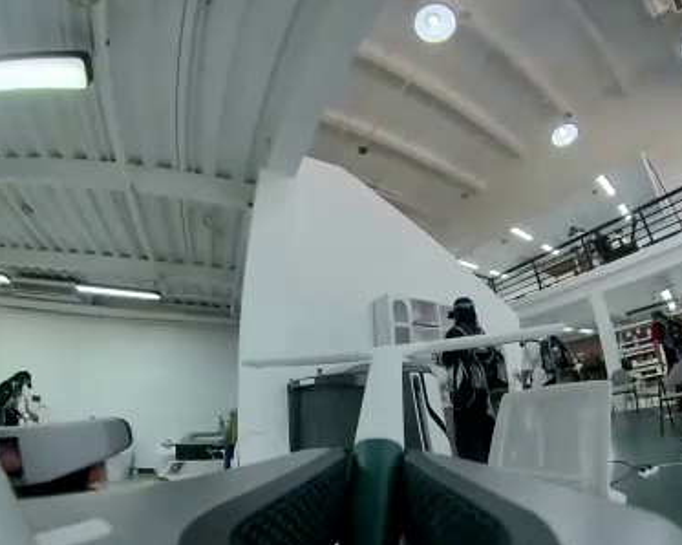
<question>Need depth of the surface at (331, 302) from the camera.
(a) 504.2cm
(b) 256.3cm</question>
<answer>(b) 256.3cm</answer>
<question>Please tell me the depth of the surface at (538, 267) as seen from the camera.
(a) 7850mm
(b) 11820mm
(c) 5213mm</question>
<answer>(c) 5213mm</answer>
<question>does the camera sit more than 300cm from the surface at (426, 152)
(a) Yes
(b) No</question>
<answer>(a) Yes</answer>
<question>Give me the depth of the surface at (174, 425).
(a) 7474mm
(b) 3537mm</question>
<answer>(b) 3537mm</answer>
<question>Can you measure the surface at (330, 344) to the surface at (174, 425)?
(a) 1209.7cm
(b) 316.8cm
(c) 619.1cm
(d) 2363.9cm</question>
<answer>(b) 316.8cm</answer>
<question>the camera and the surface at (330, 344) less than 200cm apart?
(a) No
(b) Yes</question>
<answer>(a) No</answer>
